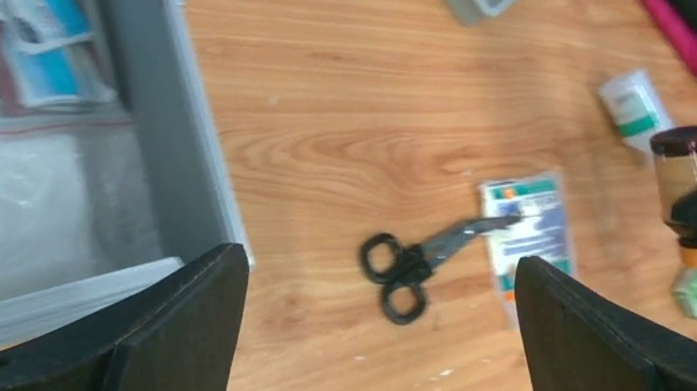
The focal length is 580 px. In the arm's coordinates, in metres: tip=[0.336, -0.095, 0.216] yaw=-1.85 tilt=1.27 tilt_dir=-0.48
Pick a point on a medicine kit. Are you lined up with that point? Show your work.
Medicine kit: pixel (184, 141)
Spot straight below the gripper: (179, 322)
Error right in the picture ≈ -0.031 m
Error up in the picture ≈ 0.063 m
Picture right, in the arm's axes = (cos(yaw), sin(yaw)) = (cos(-1.85), sin(-1.85)) = (-0.276, -0.961)
Picture up, in the arm's axes = (-sin(yaw), cos(yaw)) = (0.961, -0.276)
Move = error right × picture right + error up × picture up = -0.031 × (-0.276, -0.961) + 0.063 × (0.961, -0.276) = (0.069, 0.012) m
Target = tip + move = (0.336, -0.095) + (0.069, 0.012) = (0.405, -0.083) m
Length of the move = √(0.069² + 0.012²) = 0.070 m
Lined up (within 0.02 m)? 0.070 ≥ 0.02, so no
